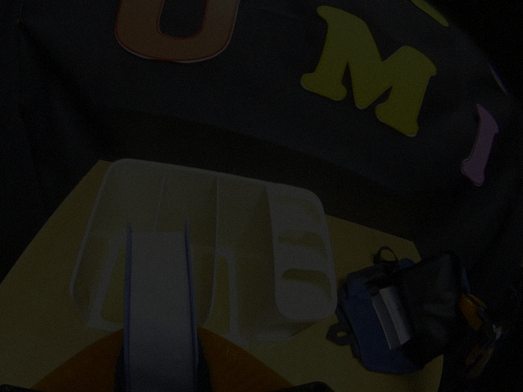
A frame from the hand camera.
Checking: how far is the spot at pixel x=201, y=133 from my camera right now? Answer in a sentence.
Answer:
From where the picture was taken, the spot at pixel x=201, y=133 is about 24.0 inches away.
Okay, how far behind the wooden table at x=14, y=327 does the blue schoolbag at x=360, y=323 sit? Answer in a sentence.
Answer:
The range offset of the blue schoolbag at x=360, y=323 beyond the wooden table at x=14, y=327 is 10.2 inches.
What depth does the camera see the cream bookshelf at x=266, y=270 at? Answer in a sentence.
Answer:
The image puts the cream bookshelf at x=266, y=270 at a depth of 13.9 inches.
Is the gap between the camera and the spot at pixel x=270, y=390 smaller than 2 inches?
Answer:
No.
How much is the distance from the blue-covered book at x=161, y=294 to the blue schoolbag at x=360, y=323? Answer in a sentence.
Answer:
In the real scene, the blue-covered book at x=161, y=294 and the blue schoolbag at x=360, y=323 are separated by 19.4 inches, point to point.
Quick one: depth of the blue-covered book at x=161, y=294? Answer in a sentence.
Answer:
The blue-covered book at x=161, y=294 sits 4.5 inches from the camera.
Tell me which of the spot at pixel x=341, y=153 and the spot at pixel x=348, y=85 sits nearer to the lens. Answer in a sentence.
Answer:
From the camera's viewpoint, the closer of the spot at pixel x=341, y=153 and the spot at pixel x=348, y=85 is the spot at pixel x=348, y=85.
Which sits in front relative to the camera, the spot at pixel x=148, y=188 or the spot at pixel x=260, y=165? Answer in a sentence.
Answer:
Between the spot at pixel x=148, y=188 and the spot at pixel x=260, y=165, the one that comes first in depth is the spot at pixel x=148, y=188.
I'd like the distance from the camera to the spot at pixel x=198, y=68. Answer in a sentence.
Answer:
The range from the camera to the spot at pixel x=198, y=68 is 20.3 inches.
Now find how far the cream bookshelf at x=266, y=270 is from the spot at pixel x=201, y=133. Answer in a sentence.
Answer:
The 3D distance between the spot at pixel x=201, y=133 and the cream bookshelf at x=266, y=270 comes to 16.5 inches.
